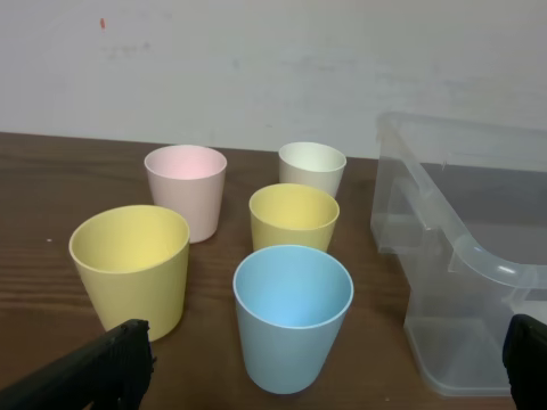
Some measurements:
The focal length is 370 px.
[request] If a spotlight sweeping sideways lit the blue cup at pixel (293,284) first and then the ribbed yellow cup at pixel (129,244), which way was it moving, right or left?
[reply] left
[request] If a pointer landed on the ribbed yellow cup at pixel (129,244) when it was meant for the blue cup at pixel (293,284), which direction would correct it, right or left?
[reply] right
